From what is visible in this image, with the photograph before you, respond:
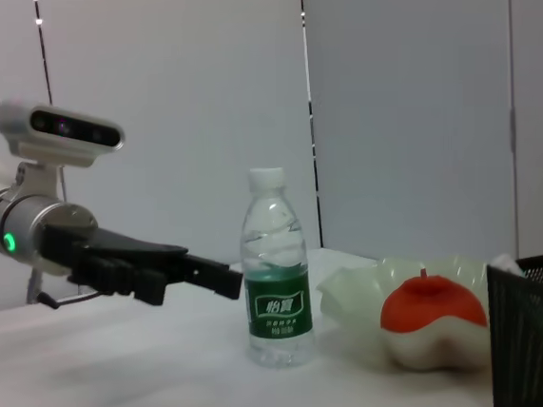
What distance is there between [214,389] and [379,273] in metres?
0.234

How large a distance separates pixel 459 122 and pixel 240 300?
1.160ft

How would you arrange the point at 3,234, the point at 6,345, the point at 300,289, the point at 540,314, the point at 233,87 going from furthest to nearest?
the point at 233,87, the point at 6,345, the point at 300,289, the point at 3,234, the point at 540,314

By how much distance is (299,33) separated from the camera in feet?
3.200

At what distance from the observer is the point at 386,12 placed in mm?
796

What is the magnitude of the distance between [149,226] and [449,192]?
45.2cm

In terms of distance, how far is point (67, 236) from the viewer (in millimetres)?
405

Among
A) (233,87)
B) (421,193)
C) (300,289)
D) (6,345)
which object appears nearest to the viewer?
(300,289)

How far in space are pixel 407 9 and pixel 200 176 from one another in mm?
397

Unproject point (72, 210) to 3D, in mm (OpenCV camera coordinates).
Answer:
(-151, 6, 443)

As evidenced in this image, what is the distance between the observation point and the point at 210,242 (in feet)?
3.102

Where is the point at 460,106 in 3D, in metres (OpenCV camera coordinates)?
(0.229, -0.118, 0.700)

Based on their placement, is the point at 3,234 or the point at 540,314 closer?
the point at 540,314

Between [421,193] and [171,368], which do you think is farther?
[421,193]

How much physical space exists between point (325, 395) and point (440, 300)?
0.124 meters

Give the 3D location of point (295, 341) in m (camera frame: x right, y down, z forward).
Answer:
(0.021, 0.123, 0.509)

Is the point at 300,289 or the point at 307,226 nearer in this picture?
the point at 300,289

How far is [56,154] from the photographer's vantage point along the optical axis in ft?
1.485

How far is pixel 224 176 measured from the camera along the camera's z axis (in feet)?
3.100

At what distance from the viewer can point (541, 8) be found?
0.588 metres

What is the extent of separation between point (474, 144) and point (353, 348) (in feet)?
0.991

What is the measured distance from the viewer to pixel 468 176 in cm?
70.4

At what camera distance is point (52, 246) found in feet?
1.352
